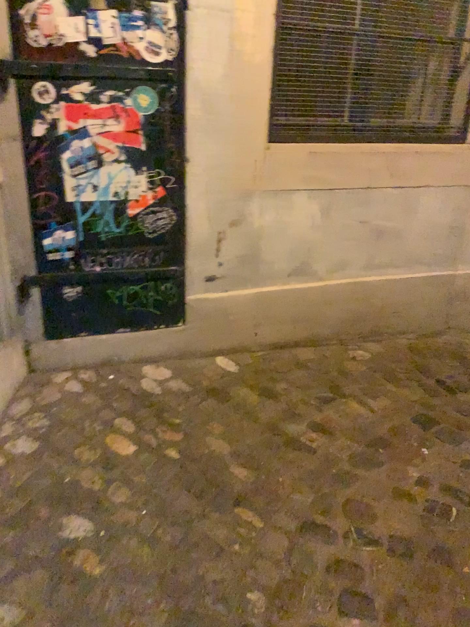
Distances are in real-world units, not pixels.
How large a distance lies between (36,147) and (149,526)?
4.30 feet

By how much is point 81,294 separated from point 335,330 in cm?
123

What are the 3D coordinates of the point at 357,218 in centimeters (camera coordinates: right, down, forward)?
(57, -41, 240)

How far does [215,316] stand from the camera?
231 cm

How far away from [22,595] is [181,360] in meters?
1.15

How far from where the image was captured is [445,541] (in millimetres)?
1497

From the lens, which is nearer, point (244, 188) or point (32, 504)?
point (32, 504)

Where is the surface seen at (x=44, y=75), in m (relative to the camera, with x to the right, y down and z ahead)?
(-0.64, -0.77, 1.75)

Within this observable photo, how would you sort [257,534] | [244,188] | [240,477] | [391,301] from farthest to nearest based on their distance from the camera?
[391,301], [244,188], [240,477], [257,534]

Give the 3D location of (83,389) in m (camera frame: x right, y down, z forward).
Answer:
(-0.60, 0.33, 2.07)

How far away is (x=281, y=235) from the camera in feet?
7.51

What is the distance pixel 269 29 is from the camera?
2002 mm

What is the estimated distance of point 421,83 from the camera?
8.09 feet

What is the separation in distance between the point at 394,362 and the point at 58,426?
1520 millimetres

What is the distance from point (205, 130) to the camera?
6.57ft

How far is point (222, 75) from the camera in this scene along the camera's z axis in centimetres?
195

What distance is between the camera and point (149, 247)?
6.89 feet

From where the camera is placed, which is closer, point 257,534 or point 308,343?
point 257,534

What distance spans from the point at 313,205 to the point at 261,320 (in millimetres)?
564

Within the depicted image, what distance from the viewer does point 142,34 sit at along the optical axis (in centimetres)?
180

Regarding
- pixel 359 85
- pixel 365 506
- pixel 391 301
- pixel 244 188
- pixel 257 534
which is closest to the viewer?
pixel 257 534

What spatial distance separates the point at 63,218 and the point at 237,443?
1.05 meters
